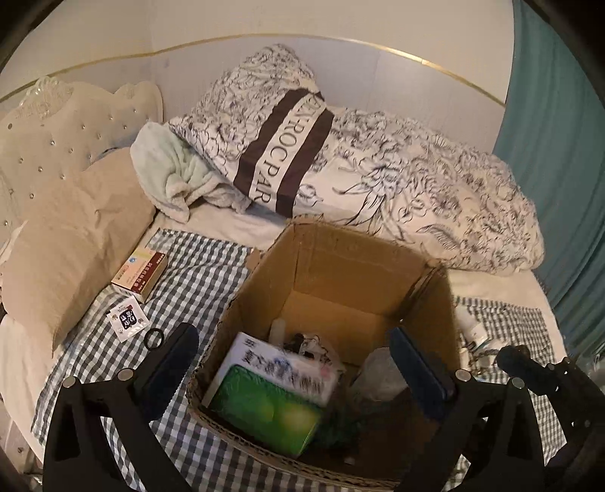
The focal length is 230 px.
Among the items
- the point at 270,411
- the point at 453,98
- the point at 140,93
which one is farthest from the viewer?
the point at 140,93

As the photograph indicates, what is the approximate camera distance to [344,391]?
26.6 centimetres

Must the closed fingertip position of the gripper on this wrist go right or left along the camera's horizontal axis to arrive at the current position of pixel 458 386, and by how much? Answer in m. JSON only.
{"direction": "right", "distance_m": 0.059}

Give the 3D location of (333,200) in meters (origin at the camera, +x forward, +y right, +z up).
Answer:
(0.428, 0.077, 0.112)

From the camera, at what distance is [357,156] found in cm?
42.7

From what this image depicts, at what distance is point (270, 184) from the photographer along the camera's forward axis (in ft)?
1.414

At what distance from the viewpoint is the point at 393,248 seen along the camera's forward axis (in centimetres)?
29.1

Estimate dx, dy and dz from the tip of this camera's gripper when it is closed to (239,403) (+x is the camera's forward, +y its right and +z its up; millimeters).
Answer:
(19, -41, -74)

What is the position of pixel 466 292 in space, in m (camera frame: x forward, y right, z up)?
(0.441, 0.412, -0.077)

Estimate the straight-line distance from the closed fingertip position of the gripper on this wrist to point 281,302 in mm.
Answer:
226

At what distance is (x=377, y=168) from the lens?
1.421ft

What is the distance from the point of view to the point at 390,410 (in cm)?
24.2

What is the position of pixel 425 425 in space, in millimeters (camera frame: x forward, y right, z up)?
(172, 141, -176)

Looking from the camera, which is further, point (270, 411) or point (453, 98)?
point (453, 98)

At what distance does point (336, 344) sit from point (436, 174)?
1.543 feet

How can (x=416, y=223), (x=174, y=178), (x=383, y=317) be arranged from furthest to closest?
(x=174, y=178) > (x=416, y=223) > (x=383, y=317)

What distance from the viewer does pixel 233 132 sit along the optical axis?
0.439 m

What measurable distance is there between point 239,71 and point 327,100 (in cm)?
54.0

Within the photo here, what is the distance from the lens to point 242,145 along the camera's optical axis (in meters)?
0.425

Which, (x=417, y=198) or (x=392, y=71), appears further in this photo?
(x=392, y=71)

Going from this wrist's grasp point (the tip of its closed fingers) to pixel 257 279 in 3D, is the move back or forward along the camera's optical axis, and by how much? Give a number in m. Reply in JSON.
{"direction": "forward", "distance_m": 0.111}

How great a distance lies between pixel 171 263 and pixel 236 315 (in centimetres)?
28.9

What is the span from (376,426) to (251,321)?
21.9 centimetres

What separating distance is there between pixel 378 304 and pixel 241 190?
0.338m

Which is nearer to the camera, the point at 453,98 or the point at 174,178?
the point at 174,178

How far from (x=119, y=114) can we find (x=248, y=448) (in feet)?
4.683

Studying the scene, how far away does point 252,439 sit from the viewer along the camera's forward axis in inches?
5.11
